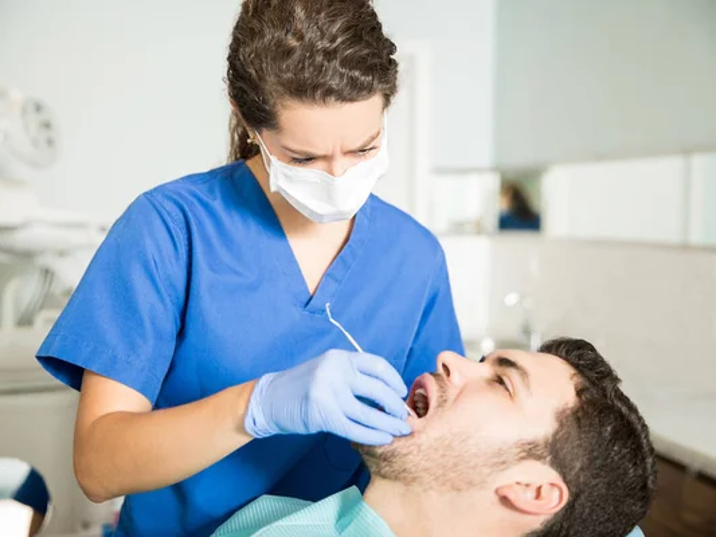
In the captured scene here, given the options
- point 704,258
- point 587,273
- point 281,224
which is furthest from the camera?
point 587,273

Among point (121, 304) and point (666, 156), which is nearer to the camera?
point (121, 304)

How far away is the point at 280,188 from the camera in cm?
121

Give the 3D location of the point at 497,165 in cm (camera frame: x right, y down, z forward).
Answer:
(69, -51, 380)

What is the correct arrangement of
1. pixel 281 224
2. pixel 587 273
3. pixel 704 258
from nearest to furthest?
1. pixel 281 224
2. pixel 704 258
3. pixel 587 273

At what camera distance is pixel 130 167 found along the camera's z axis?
11.1 ft

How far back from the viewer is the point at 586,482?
121cm

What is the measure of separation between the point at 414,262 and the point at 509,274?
7.50 feet

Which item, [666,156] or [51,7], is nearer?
[666,156]

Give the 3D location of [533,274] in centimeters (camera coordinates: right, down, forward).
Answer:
(77, 3, 336)

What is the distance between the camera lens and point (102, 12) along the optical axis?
3300mm

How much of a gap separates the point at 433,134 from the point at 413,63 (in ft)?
1.18

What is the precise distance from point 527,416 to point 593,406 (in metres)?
0.11

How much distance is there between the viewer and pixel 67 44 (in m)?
3.25

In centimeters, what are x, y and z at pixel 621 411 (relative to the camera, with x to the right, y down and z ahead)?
(43, 23, 126)

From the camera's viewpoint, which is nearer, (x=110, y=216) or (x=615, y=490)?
(x=615, y=490)

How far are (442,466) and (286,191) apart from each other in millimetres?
494

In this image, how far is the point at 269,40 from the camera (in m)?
1.08

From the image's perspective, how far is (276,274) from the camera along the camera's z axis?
1.27 m

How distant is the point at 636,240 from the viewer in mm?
2674

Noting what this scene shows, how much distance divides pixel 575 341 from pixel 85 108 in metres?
2.59

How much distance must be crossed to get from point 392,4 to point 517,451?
295 cm

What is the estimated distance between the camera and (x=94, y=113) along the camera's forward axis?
3.31m
